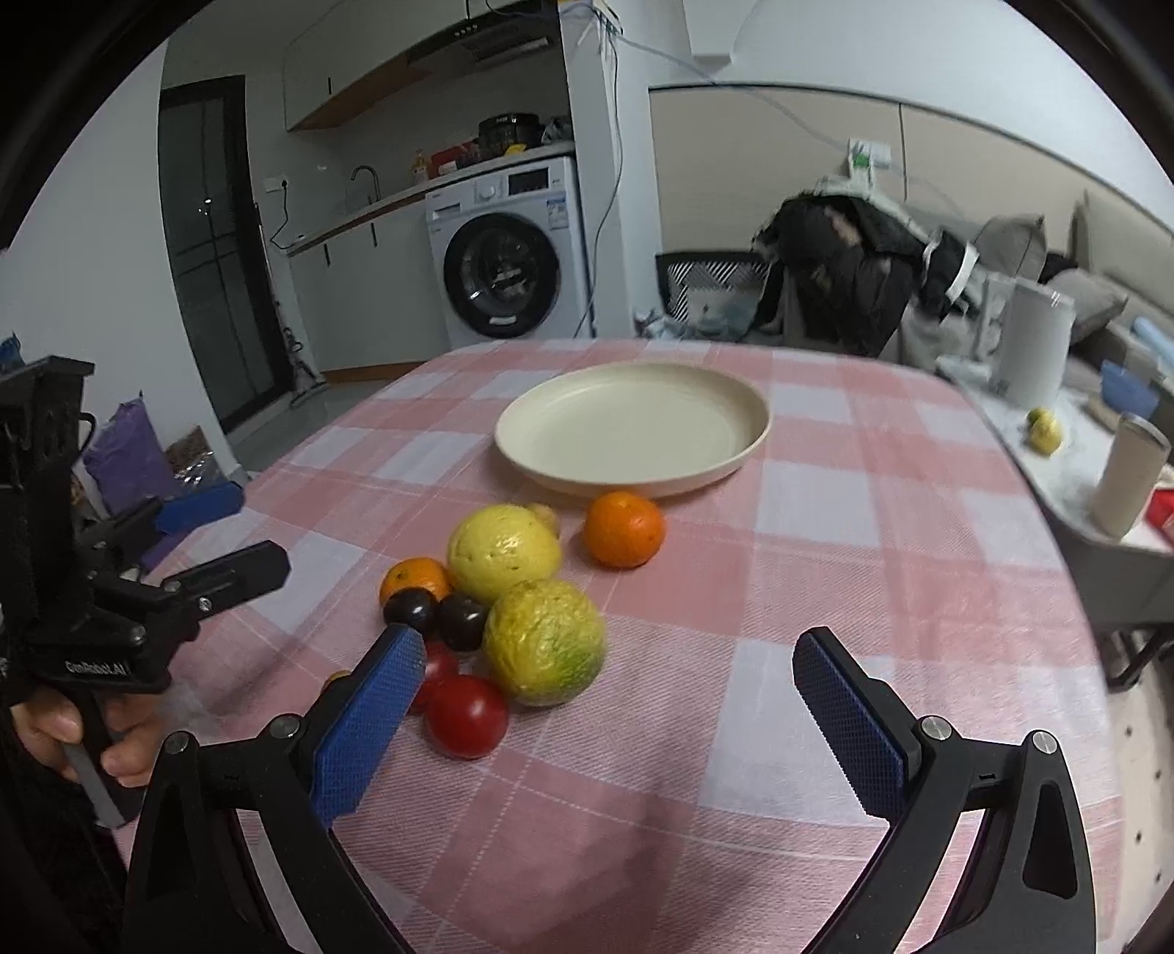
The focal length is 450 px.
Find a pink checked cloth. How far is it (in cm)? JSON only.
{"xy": [682, 806], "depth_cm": 12.4}
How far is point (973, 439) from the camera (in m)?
0.28
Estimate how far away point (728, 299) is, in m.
2.19
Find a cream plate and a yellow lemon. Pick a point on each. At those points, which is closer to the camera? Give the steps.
Cream plate: at (650, 428), depth ≈ 32.8 cm
Yellow lemon: at (503, 548), depth ≈ 18.2 cm
Comparison: 18.2 < 32.8
Answer: yellow lemon
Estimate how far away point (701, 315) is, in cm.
227.4
